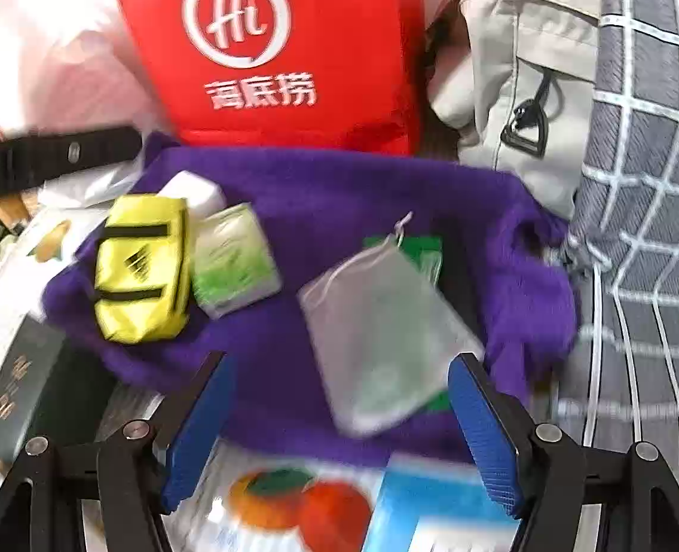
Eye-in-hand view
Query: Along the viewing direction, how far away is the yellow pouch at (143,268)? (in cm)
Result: 24.2 cm or so.
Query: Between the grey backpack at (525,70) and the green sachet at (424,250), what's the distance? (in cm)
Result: That's roughly 14.6 cm.
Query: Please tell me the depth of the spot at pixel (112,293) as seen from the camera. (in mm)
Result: Around 235 mm.
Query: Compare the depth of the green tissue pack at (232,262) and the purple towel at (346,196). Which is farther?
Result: That's the purple towel.
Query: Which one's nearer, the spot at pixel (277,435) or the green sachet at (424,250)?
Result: The spot at pixel (277,435) is the nearer one.
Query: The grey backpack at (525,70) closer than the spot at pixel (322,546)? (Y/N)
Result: N
